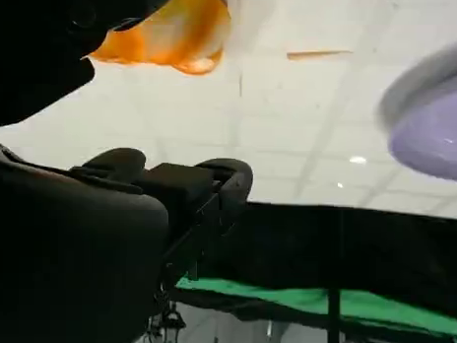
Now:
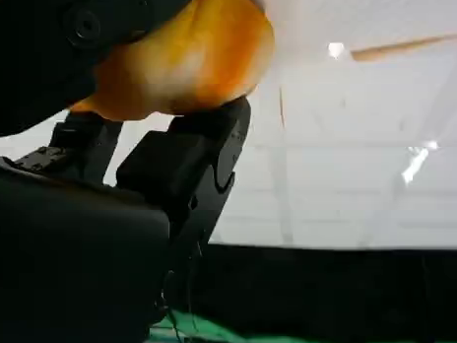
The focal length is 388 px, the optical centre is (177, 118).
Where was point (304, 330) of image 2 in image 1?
[240, 276]
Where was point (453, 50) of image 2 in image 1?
[346, 60]
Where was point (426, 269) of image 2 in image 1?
[345, 232]
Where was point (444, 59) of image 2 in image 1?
[341, 65]
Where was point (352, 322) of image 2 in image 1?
[279, 271]
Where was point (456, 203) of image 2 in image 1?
[357, 167]
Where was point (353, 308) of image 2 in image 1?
[282, 260]
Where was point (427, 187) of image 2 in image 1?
[337, 153]
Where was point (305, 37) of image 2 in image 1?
[259, 41]
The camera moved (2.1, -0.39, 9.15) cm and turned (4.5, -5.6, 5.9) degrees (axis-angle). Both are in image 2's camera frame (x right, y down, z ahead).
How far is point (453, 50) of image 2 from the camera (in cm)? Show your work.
Match in image 1: (346, 60)
Lens distortion: too large to triangulate
Depth ≈ 15.5 cm
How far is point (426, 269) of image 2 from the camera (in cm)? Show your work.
Match in image 1: (345, 232)
Lens distortion: too large to triangulate
Depth ≈ 74.4 cm
